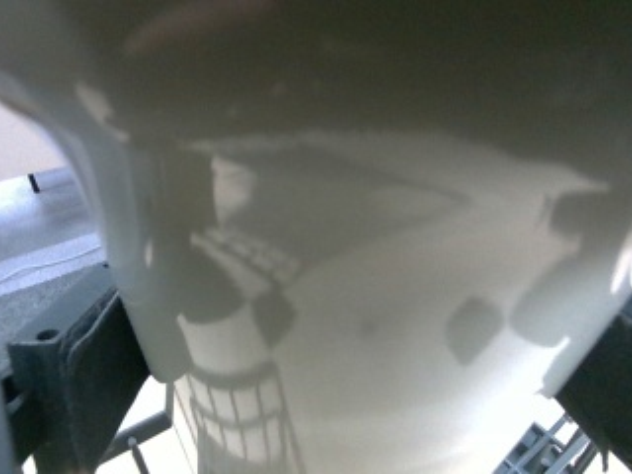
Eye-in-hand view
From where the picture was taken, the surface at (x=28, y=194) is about 1.82 m away.
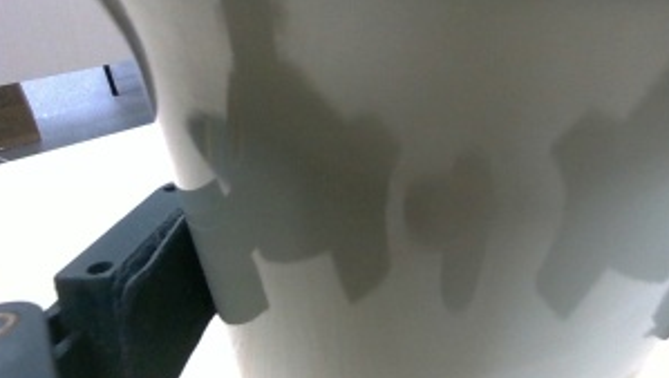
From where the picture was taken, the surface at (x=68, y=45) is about 1.47 m away.
